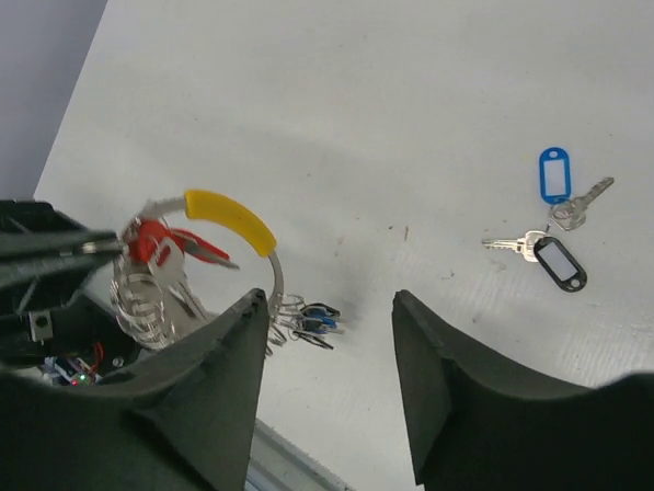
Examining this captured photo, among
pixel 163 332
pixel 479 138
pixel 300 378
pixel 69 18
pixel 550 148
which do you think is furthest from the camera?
pixel 69 18

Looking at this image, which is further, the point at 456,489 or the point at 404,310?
the point at 404,310

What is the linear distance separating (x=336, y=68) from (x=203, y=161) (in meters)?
0.199

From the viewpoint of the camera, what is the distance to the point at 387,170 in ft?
1.355

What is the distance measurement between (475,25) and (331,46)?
15.3cm

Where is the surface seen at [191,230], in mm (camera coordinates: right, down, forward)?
(-166, -18, 523)

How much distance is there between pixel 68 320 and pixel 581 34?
62.6 cm

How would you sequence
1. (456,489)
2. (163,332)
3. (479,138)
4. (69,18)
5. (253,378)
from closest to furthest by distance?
(456,489) → (253,378) → (163,332) → (479,138) → (69,18)

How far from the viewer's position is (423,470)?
0.098 m

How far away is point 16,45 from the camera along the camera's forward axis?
2.155ft

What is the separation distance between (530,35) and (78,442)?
43.4 centimetres

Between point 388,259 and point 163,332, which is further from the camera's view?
point 388,259

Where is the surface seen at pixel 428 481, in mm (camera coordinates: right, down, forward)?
(23, 53, 93)

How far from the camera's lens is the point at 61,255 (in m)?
0.186

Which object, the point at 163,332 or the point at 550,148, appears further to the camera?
the point at 550,148

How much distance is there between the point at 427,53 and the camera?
411mm

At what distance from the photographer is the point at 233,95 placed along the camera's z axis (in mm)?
523

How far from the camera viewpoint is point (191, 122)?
55.2 centimetres

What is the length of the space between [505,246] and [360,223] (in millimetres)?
135

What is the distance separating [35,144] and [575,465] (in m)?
0.876

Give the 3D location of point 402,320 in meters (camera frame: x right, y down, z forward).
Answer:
(0.023, 0.022, 0.127)

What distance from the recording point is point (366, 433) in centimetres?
38.4

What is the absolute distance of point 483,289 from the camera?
13.99 inches
